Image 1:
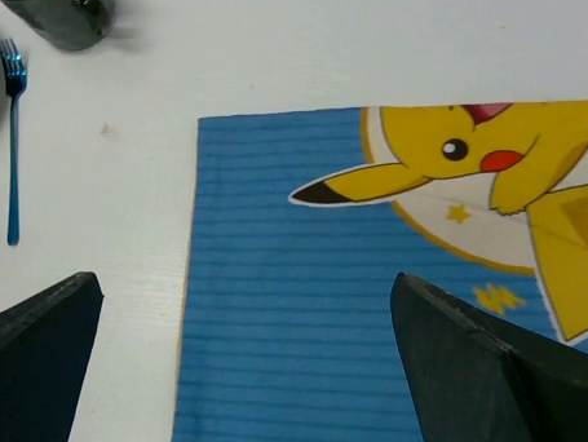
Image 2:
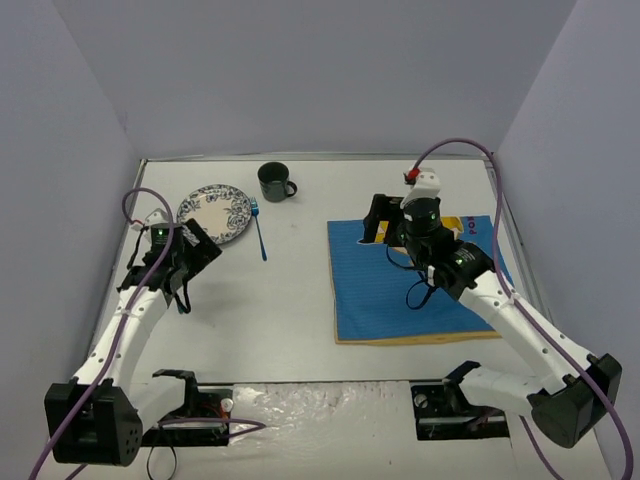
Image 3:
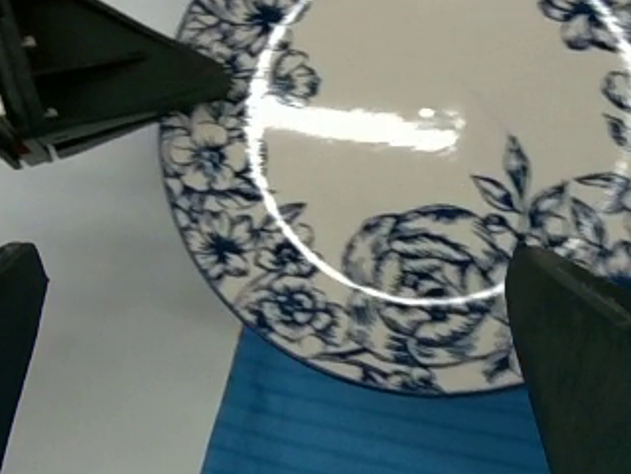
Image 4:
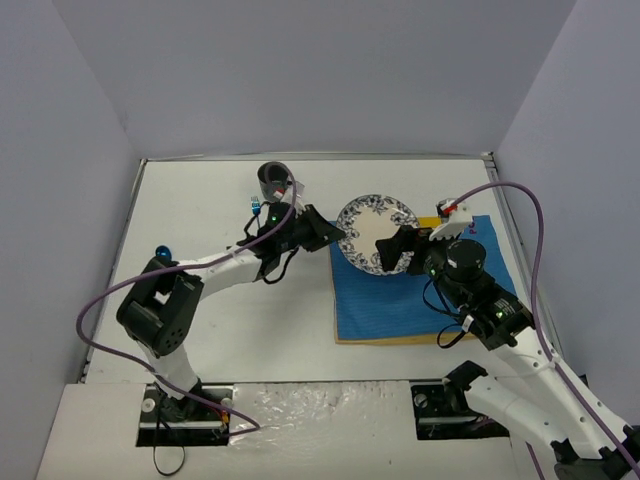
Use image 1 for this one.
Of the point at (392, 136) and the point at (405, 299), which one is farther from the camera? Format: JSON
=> {"result": "point at (392, 136)"}
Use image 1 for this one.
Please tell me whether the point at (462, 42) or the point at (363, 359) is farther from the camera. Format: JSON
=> {"result": "point at (462, 42)"}
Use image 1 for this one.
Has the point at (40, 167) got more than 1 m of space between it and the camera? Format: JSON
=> {"result": false}
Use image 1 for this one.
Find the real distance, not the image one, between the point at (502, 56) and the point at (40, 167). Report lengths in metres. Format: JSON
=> {"result_m": 0.41}
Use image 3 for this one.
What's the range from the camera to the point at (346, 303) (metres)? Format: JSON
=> {"result_m": 0.29}
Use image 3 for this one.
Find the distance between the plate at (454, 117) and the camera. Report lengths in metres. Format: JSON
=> {"result_m": 0.30}
